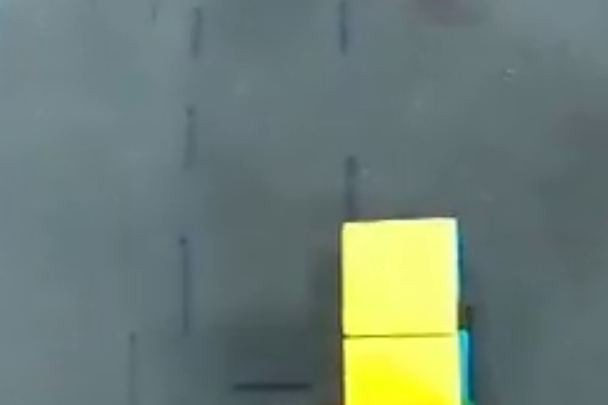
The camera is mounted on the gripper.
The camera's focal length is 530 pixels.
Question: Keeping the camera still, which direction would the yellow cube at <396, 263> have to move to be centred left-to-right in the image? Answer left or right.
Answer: Left.

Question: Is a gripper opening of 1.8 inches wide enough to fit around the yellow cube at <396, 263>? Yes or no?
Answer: Yes.

